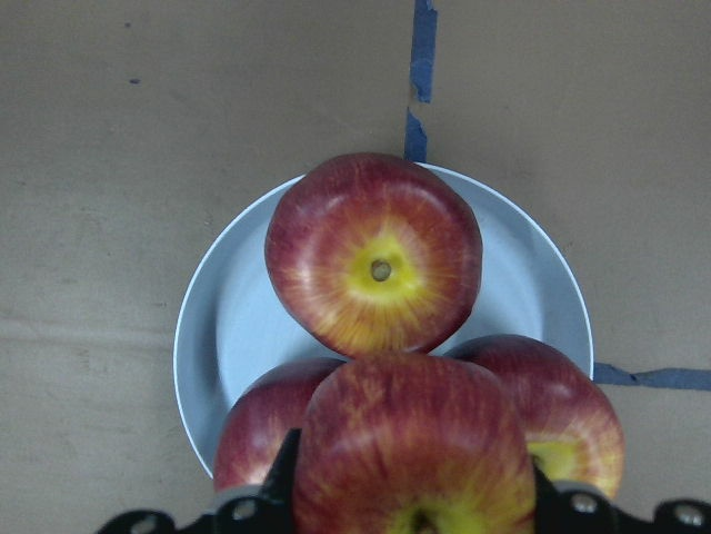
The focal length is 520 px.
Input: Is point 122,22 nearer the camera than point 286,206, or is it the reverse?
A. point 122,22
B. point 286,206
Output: B
